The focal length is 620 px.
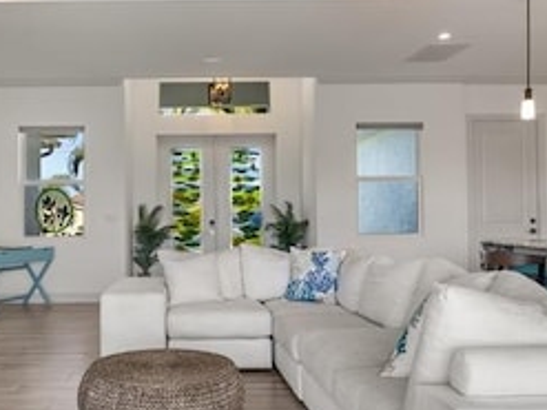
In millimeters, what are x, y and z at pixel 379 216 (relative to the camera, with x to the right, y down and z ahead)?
(1185, 129, 7595)

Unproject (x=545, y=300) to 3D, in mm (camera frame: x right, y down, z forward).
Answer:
(928, 334, 2346)

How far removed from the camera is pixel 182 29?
5.16 meters

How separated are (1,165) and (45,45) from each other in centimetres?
224

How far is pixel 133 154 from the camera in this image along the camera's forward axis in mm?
7907

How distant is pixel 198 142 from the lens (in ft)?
27.4

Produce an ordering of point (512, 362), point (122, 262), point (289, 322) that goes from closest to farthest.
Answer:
point (512, 362) < point (289, 322) < point (122, 262)

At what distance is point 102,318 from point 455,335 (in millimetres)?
2604

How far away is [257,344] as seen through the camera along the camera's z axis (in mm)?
4050

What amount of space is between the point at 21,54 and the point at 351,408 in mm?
4855

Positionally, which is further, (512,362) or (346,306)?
(346,306)

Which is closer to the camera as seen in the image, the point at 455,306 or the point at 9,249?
the point at 455,306

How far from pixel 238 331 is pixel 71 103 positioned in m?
4.41

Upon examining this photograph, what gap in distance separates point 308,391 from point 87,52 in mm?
4023

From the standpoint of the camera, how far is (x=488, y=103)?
7.74 metres

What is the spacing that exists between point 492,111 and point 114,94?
177 inches

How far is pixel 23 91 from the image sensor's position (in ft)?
23.3

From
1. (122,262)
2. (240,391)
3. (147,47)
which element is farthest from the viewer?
(122,262)

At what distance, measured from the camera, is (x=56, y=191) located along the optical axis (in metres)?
7.29

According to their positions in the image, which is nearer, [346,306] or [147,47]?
[346,306]

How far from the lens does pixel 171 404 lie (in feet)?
8.01

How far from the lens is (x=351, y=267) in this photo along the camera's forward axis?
4243mm

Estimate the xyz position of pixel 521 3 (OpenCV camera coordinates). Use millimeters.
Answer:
(1786, -1499, 4933)
